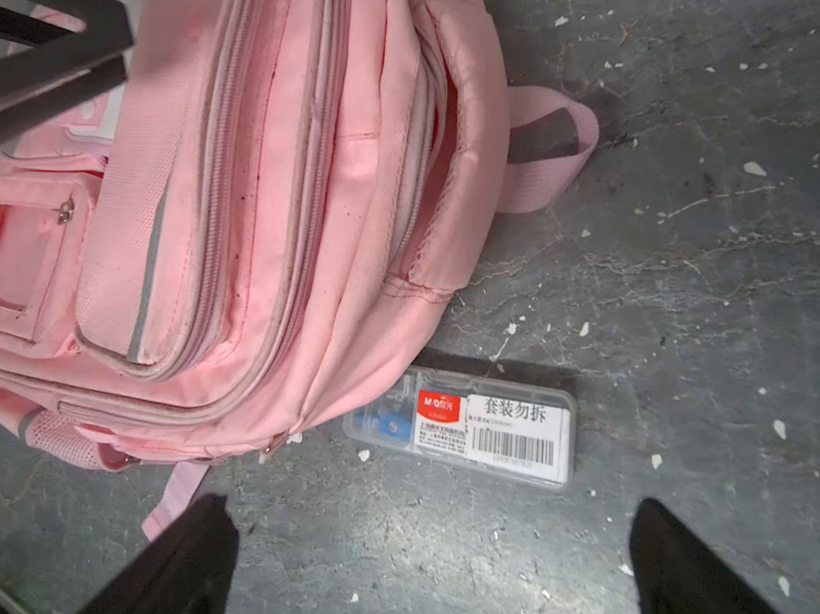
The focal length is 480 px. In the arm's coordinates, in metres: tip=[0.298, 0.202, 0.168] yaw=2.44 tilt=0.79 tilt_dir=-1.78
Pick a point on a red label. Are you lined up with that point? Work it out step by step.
Red label: at (438, 407)
Where the gripper would land if lowered straight down: (561, 420)
Gap right in the image ~ -0.062 m
Gap up in the image ~ 0.004 m
Image right, in the arm's axes = (cos(yaw), sin(yaw)) = (cos(2.44), sin(2.44)) = (-0.764, 0.645)
Image up, in the arm's axes = (-sin(yaw), cos(yaw)) = (-0.645, -0.764)
Move = gap right * image right + gap up * image up = -0.062 * (-0.764, 0.645) + 0.004 * (-0.645, -0.764) = (0.045, -0.043) m
Target = tip + move = (0.298, 0.202) + (0.045, -0.043) = (0.343, 0.159) m
Distance to move = sqrt(0.045**2 + (-0.043)**2) = 0.062 m
Lined up (within 0.02 m)? 0.062 >= 0.02, so no
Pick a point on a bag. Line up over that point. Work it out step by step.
Bag: at (226, 236)
Where the gripper would land if lowered straight down: (561, 420)
Gap right in the image ~ -0.125 m
Gap up in the image ~ 0.079 m
Image right, in the arm's axes = (cos(yaw), sin(yaw)) = (cos(2.44), sin(2.44)) = (-0.764, 0.645)
Image up, in the arm's axes = (-sin(yaw), cos(yaw)) = (-0.645, -0.764)
Move = gap right * image right + gap up * image up = -0.125 * (-0.764, 0.645) + 0.079 * (-0.645, -0.764) = (0.045, -0.141) m
Target = tip + move = (0.298, 0.202) + (0.045, -0.141) = (0.343, 0.061) m
Distance to move = sqrt(0.045**2 + (-0.141)**2) = 0.148 m
Lined up already (within 0.02 m)? 0.148 >= 0.02, so no
